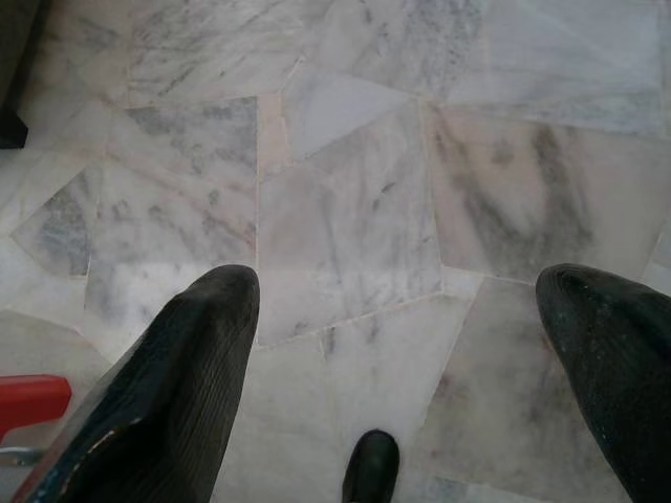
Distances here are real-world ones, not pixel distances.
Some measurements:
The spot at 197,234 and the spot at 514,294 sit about 22 inches from each other.
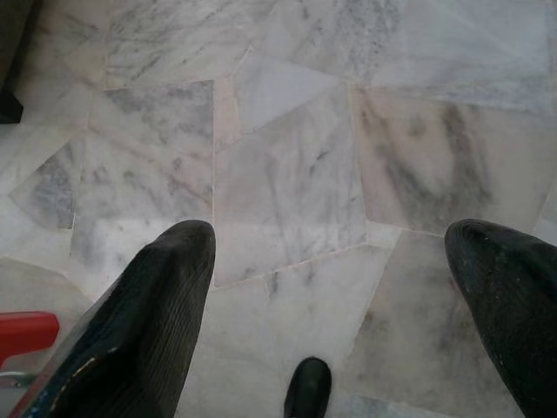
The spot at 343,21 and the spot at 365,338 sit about 29 inches from each other.
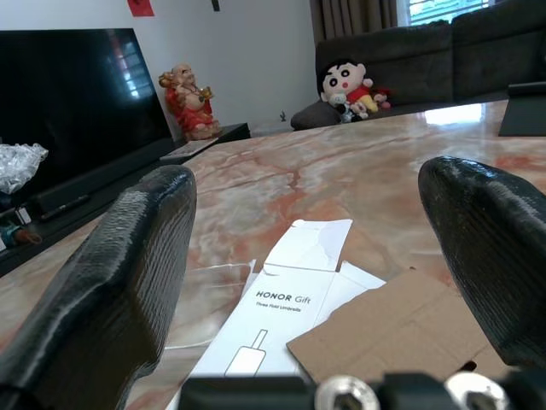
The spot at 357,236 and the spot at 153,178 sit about 11 inches from each other.
